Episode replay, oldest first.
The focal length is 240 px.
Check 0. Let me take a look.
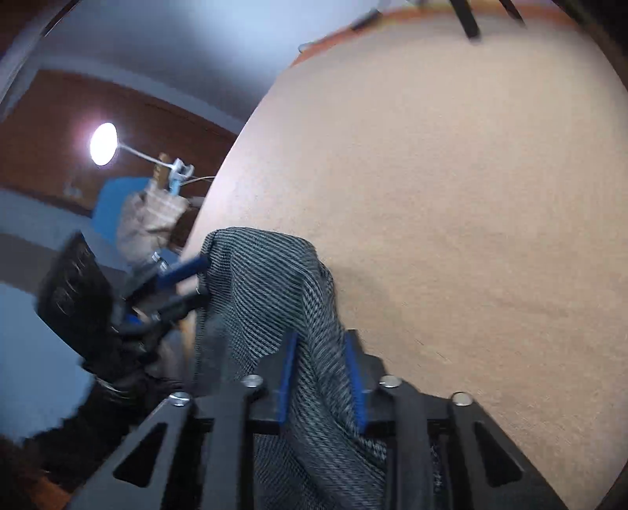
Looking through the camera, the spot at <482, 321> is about seventy millimetres away.
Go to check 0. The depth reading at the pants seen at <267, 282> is one hundred thirty millimetres.
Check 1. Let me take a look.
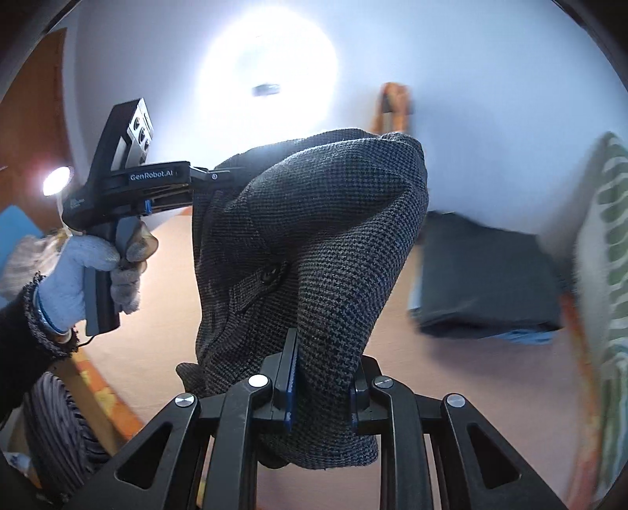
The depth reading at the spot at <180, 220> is six hundred seventy millimetres.
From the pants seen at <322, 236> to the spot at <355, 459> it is one hundred eleven millimetres.
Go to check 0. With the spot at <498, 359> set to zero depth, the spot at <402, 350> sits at twenty-eight millimetres.
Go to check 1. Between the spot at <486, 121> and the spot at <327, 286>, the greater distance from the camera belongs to the spot at <486, 121>.
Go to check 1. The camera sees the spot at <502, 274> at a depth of two hundred sixty millimetres.
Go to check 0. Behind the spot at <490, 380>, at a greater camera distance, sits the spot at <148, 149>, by nine hundred twenty-nine millimetres.
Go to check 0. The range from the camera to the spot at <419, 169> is one hundred seven millimetres.
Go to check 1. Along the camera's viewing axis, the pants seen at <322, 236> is one hundred twenty-two millimetres out.
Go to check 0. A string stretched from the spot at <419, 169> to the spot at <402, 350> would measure eighty-eight millimetres.
